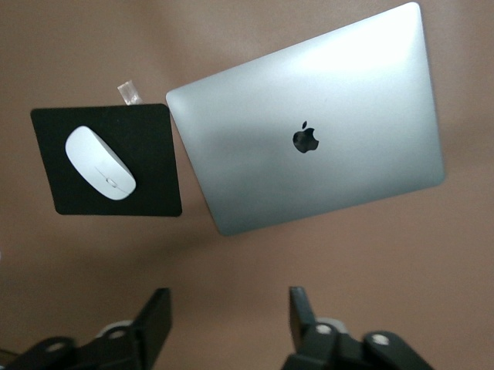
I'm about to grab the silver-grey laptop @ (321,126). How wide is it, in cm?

About 21.1 cm across.

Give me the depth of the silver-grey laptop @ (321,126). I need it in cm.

36.7 cm or so.

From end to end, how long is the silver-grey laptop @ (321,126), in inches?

Looks like 12.0 in.

